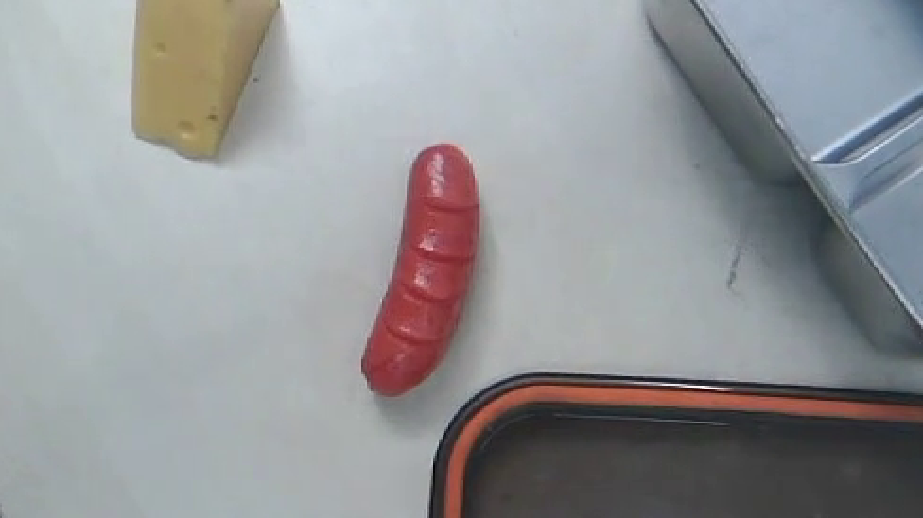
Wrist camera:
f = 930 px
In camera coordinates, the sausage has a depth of 0.331 m.
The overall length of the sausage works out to 0.093 m.
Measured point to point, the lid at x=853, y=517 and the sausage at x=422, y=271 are 0.187 m apart.
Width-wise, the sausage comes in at 0.029 m.
